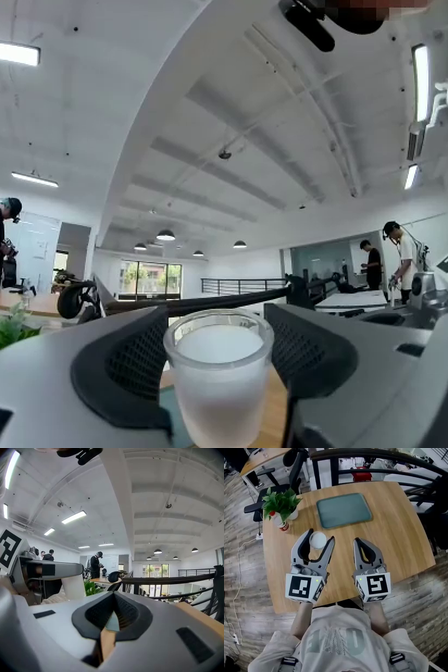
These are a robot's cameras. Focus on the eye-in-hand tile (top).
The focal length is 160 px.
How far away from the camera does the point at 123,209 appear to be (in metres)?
5.494

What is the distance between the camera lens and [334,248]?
5.497 m

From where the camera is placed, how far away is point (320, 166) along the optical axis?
3793 mm

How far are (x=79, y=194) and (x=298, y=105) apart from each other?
229.90 inches

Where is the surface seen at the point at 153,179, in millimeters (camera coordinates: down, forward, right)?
(-1276, 4304, -1953)

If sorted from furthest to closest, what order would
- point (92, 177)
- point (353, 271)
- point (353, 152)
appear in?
1. point (353, 271)
2. point (92, 177)
3. point (353, 152)

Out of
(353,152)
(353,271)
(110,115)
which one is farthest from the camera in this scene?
(353,271)

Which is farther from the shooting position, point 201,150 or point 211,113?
point 201,150

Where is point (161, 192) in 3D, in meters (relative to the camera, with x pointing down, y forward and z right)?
(-0.952, 4.598, -1.828)

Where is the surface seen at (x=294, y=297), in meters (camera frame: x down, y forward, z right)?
(0.658, 1.354, 0.637)

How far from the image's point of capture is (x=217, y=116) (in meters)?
2.349

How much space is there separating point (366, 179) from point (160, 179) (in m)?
5.945

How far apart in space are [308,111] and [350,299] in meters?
2.731

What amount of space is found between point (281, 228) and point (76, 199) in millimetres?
7235

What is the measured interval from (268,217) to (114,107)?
6.359 metres

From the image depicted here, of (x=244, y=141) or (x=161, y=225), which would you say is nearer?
(x=244, y=141)

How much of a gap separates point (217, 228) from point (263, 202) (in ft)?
8.735

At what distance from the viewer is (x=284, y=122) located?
260.5 cm

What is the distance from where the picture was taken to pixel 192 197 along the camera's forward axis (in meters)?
5.304

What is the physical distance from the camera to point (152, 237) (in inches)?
286.60

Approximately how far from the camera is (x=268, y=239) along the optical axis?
22.219 feet

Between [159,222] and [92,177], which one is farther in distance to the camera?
[159,222]

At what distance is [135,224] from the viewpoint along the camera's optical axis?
6584 mm
